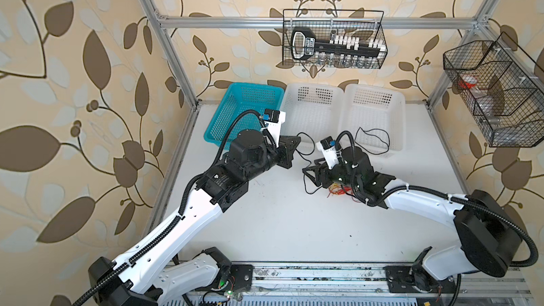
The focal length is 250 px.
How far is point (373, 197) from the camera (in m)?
0.63
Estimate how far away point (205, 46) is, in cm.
103.3
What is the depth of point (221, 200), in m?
0.49
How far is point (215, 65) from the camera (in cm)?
110.0
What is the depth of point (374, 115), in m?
1.18
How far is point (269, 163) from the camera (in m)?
0.58
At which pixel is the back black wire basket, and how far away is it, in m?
(312, 38), 0.834 m
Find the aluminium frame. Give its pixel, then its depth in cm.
(172, 51), 102.8 cm
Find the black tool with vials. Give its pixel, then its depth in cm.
(343, 50), 83.8 cm
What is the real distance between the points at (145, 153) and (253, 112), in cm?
53.2
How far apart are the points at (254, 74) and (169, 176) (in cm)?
56.4
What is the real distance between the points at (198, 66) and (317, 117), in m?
0.58
